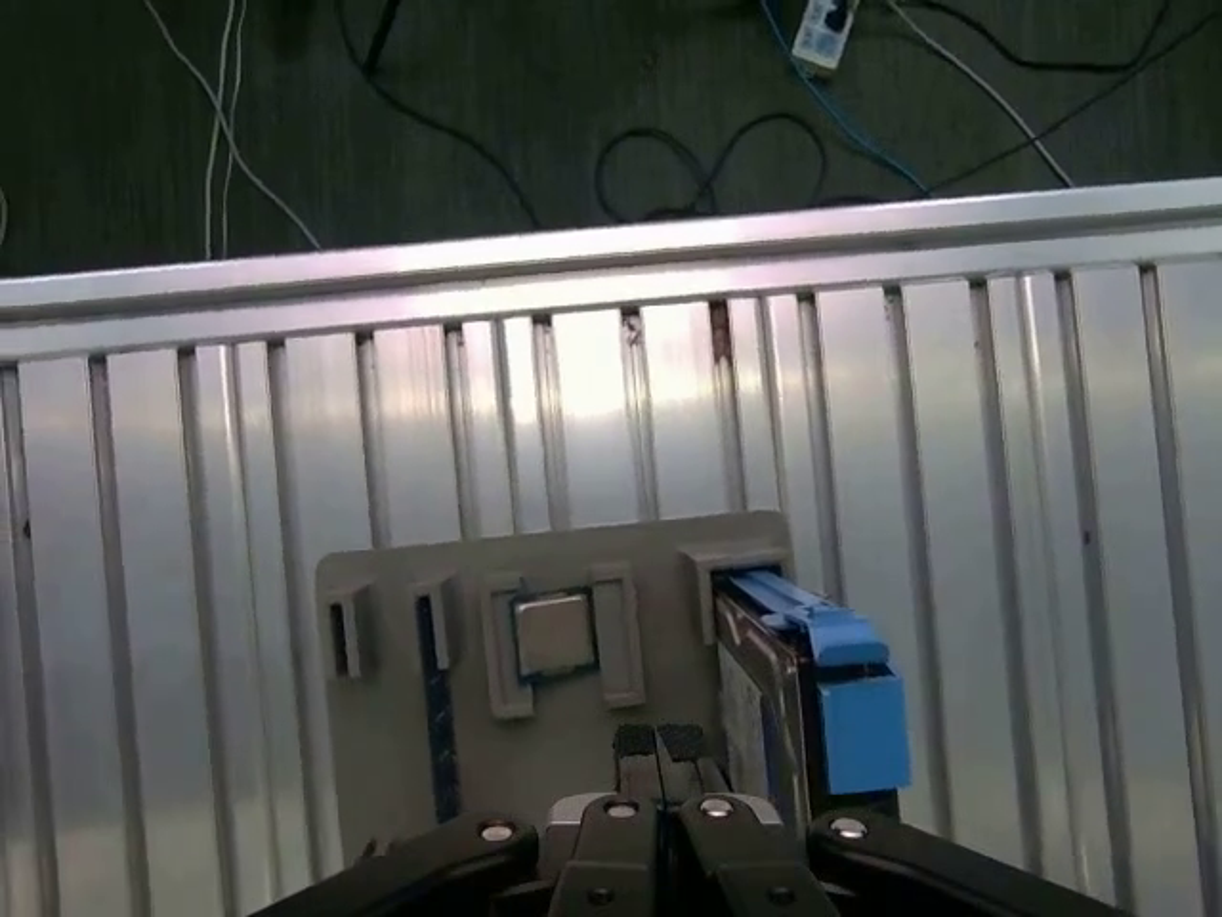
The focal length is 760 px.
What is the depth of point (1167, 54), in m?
1.223
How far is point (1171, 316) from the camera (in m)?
0.347
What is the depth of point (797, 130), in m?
1.201
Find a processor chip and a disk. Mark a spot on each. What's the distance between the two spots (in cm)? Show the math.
Processor chip: at (556, 631), depth ≈ 32.0 cm
Disk: at (812, 673), depth ≈ 18.3 cm
Difference across the image ≈ 7.3 cm
Depth difference = 32.0 − 18.3 = 13.7 cm
Total distance = √(difference across the image² + depth difference²) = √(7.3² + 13.7²) = 15.5 cm
